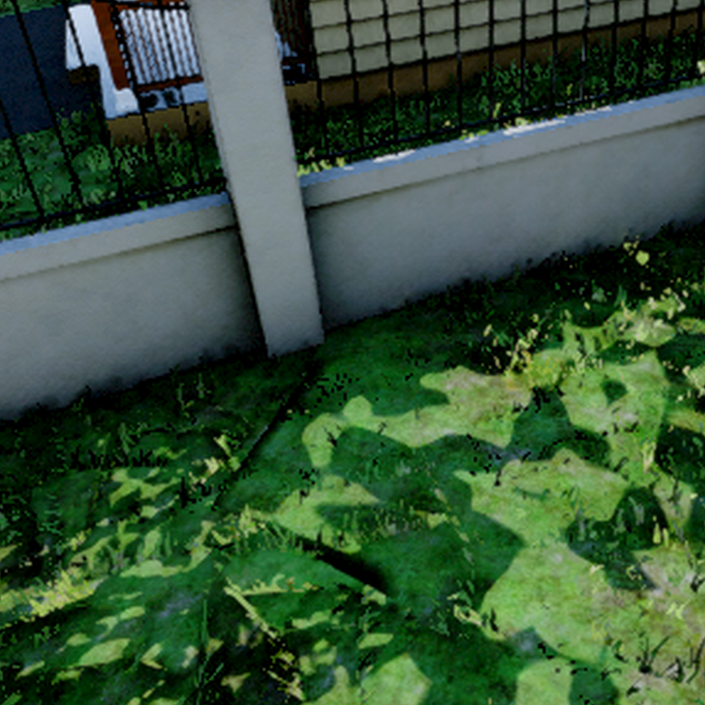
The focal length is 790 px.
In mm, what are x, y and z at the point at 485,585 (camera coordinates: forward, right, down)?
(3415, 574, 963)

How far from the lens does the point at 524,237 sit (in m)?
4.96

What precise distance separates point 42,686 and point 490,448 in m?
2.17

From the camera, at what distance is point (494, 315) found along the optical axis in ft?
15.9

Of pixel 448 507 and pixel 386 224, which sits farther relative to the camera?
pixel 386 224

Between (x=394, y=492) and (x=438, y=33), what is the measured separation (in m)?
5.31

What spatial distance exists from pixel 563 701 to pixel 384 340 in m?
2.29

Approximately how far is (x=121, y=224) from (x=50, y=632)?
6.29ft

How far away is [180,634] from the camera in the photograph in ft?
11.4

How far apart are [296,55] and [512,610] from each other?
643 centimetres

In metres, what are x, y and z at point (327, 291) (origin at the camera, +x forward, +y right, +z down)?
(4.76, -0.13, -0.39)

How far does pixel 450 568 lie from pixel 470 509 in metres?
0.33

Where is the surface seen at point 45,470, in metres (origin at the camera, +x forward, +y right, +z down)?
(4.30, -1.56, 0.58)

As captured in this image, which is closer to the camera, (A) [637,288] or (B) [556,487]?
(B) [556,487]

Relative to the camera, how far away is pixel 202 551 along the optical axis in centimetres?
379

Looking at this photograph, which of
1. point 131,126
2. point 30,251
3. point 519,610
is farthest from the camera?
point 131,126

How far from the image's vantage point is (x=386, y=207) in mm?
4528

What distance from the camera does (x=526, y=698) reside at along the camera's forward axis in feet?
9.97

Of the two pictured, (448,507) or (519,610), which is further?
(448,507)

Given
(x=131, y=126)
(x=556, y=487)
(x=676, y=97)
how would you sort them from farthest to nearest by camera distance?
(x=131, y=126)
(x=676, y=97)
(x=556, y=487)

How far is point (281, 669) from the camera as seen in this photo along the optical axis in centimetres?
330

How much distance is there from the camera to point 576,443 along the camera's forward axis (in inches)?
155

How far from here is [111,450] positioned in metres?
4.38
